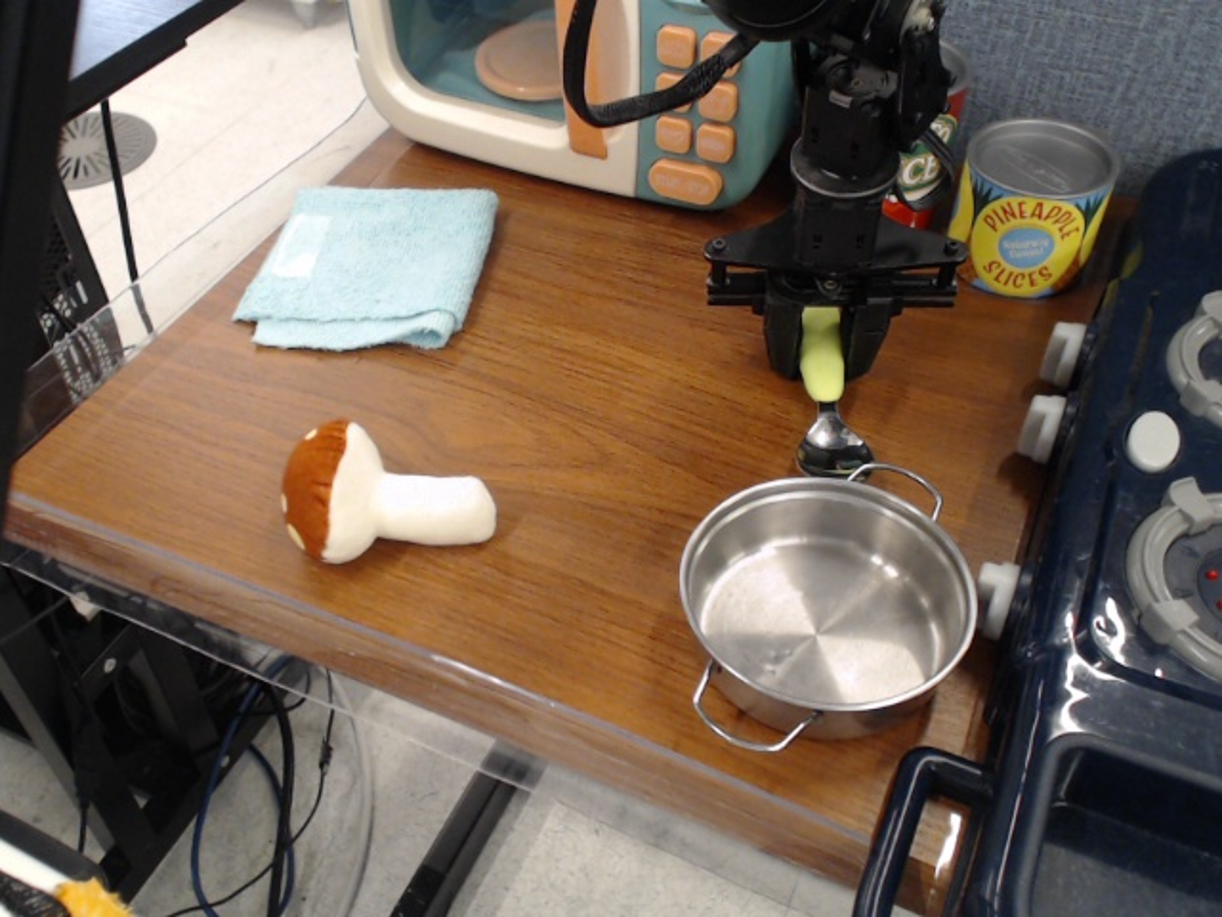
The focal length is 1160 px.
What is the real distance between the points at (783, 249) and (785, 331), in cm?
3.6
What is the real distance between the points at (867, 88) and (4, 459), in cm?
32.1
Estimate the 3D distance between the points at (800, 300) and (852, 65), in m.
0.105
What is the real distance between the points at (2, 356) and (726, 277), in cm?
35.6
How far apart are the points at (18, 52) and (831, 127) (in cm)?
31.6
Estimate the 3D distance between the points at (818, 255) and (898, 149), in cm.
5.5
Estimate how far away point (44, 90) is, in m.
0.141
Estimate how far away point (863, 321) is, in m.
0.476
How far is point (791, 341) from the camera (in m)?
0.489
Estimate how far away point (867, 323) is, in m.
0.477
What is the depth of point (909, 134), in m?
0.404
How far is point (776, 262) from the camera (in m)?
0.462
